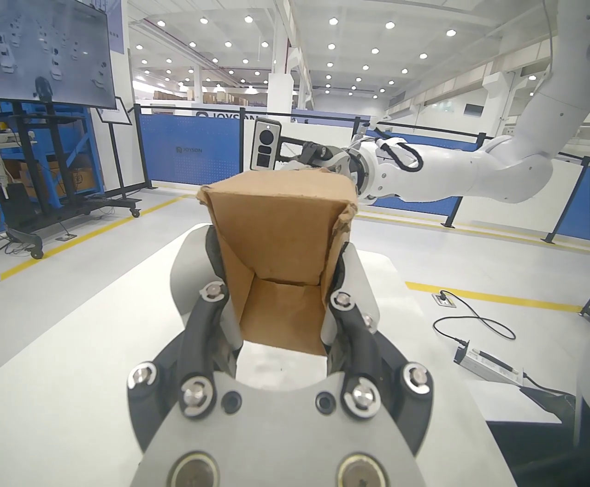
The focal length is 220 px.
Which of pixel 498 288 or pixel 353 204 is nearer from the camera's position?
pixel 353 204

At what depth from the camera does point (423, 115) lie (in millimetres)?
5006

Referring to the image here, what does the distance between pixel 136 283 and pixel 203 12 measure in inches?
221.85

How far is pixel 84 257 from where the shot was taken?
1.533 metres

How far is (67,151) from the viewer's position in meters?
2.092

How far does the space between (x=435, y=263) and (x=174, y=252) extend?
2.135 meters

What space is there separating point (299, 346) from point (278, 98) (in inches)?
196.73

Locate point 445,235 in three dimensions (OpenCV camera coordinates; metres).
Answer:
(1.902, -0.136, 2.507)

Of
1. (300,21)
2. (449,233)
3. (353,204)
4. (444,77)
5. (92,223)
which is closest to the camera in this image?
(353,204)

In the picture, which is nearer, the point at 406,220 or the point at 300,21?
the point at 406,220

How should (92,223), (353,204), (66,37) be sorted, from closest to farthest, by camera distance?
(353,204) < (66,37) < (92,223)

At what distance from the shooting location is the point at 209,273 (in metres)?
0.094

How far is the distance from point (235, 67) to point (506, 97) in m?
5.669

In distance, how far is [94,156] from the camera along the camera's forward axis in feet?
7.816

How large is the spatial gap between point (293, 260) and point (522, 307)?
2143 mm

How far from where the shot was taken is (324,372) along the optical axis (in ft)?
0.958

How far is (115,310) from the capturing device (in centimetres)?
34.2

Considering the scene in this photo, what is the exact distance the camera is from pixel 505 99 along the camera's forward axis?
3737 millimetres

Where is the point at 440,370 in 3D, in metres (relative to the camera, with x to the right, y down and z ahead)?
(0.235, 0.182, 0.312)

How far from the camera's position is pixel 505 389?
54.4cm

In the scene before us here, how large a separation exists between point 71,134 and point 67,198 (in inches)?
27.42

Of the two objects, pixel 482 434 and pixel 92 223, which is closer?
pixel 482 434

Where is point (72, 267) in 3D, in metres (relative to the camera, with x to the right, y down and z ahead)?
(-1.406, 0.135, 1.407)
